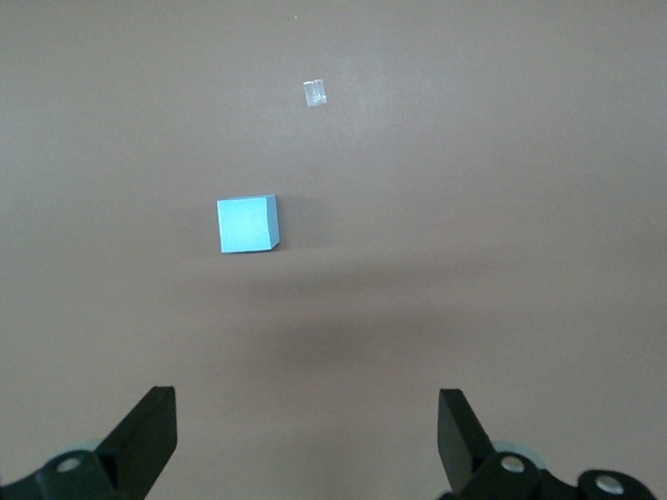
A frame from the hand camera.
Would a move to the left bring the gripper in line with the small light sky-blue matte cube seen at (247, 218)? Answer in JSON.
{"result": true}
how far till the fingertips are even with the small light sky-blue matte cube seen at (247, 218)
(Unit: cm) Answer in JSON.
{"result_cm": 34.6}
